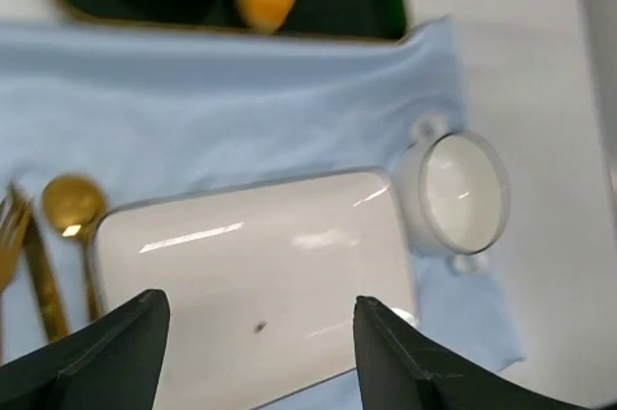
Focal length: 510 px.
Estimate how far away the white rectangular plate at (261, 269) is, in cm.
36.6
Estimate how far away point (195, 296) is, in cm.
35.3
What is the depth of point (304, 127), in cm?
42.0
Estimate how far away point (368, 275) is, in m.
0.42
